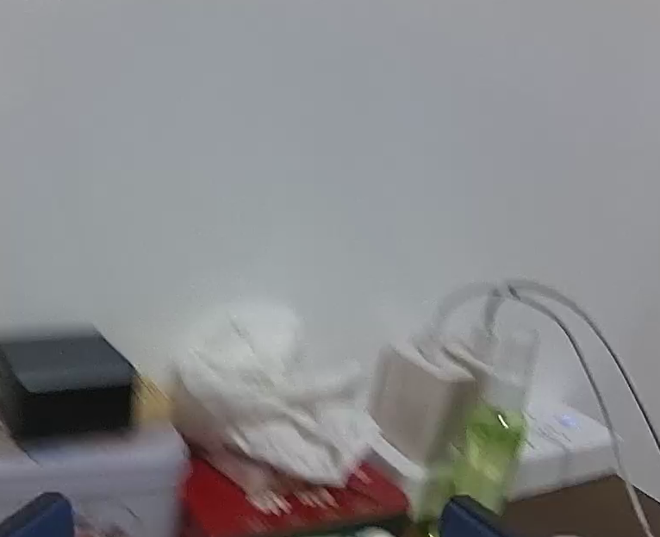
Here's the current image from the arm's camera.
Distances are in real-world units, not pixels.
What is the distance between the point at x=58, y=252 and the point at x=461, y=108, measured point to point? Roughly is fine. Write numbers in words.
two hundred thirty-six millimetres
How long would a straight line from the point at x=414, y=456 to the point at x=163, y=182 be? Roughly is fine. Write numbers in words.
one hundred ninety-two millimetres
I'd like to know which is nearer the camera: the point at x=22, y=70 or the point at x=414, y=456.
the point at x=22, y=70
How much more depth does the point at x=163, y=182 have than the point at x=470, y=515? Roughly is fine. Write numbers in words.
one hundred sixty-four millimetres
